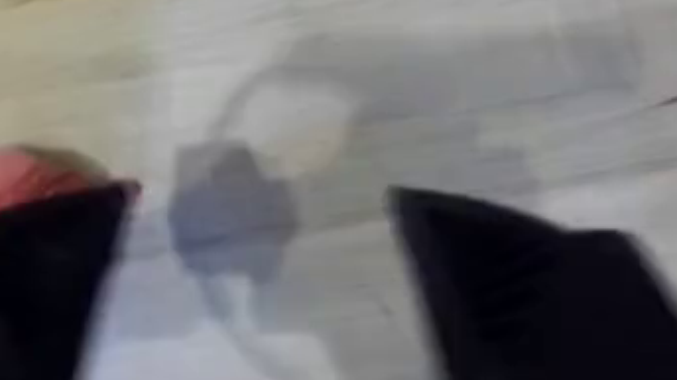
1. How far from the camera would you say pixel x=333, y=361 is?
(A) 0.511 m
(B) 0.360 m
B
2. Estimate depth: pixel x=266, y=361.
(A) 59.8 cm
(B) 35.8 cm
B
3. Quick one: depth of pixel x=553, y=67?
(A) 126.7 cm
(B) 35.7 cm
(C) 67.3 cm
B
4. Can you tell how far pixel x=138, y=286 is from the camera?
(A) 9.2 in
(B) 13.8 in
B
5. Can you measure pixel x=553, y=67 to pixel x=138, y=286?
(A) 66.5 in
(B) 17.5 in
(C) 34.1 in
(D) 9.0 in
D
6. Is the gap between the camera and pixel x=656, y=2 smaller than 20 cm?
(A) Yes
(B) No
B
